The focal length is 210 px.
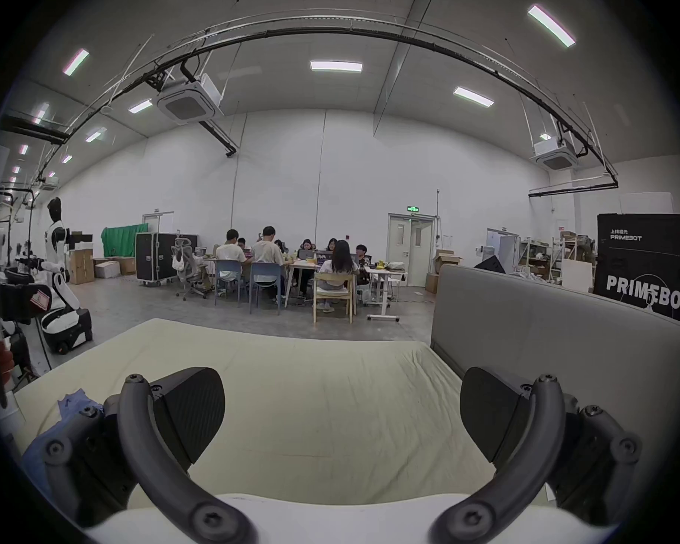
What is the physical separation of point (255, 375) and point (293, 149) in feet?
20.898

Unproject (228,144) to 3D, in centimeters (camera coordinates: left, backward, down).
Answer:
(317.9, -480.0, -362.3)

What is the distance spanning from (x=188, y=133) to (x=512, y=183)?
12270mm

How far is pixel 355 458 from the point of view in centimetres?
44.7

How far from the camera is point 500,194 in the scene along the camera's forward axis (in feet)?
19.674

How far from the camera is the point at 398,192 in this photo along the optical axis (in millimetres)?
5881

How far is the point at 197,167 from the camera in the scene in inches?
214.67

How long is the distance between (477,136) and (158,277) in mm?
10832

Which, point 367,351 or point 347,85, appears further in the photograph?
point 347,85

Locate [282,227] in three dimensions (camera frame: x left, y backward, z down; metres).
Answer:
(1.649, -5.860, -1.284)

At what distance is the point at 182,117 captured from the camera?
2.380 m

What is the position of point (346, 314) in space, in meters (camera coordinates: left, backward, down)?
(-0.112, -3.428, 0.698)

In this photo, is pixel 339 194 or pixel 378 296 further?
pixel 339 194

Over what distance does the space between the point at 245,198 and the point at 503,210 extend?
885.8 centimetres

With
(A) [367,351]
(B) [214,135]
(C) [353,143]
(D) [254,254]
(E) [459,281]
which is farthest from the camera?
(C) [353,143]

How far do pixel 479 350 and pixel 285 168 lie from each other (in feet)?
20.851

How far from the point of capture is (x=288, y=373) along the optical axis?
87.7 cm

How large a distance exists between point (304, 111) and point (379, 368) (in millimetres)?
7234

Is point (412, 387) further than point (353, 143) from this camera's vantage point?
No

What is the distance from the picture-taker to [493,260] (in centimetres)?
334.4

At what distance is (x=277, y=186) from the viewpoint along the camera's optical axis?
570.1cm

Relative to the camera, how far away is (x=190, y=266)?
335.0 cm

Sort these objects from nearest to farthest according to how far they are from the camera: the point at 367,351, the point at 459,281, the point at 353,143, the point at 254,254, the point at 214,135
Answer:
the point at 459,281 → the point at 367,351 → the point at 254,254 → the point at 214,135 → the point at 353,143
